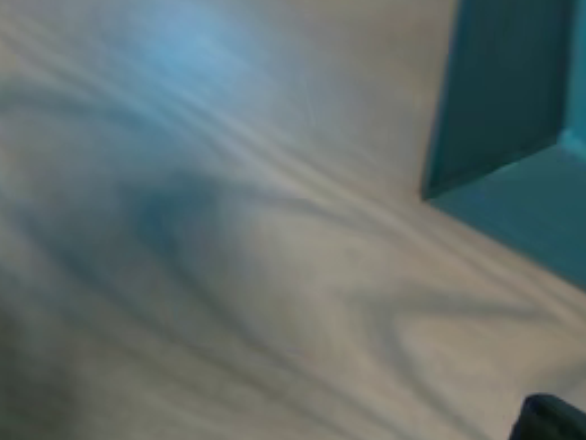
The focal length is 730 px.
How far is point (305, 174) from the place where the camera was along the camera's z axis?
0.33 metres

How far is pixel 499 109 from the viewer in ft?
1.10

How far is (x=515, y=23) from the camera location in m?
0.35

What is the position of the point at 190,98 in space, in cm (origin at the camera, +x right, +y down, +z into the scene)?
(-4.4, -5.2, 30.8)

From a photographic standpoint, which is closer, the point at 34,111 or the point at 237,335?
the point at 34,111

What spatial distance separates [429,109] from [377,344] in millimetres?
124

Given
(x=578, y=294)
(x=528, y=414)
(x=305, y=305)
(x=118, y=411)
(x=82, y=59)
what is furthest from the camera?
(x=578, y=294)

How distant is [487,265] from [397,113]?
0.273 ft

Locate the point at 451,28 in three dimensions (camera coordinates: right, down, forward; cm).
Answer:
(8.2, -10.2, 40.3)

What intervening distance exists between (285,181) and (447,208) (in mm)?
84

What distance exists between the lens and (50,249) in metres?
0.26

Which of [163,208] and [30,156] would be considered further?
[163,208]

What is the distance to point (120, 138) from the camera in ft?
0.94

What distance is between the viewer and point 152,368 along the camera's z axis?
0.883 feet

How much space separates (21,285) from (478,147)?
203mm

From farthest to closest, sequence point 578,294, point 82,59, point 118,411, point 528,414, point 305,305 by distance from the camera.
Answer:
1. point 578,294
2. point 305,305
3. point 82,59
4. point 118,411
5. point 528,414

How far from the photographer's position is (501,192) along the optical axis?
0.33 metres

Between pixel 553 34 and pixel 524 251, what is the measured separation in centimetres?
10.9

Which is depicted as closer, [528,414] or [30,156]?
[528,414]

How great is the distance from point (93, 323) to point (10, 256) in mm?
39

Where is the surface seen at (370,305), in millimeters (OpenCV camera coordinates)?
(31, 36, 328)

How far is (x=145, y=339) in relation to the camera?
0.27m

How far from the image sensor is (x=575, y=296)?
39.4 cm
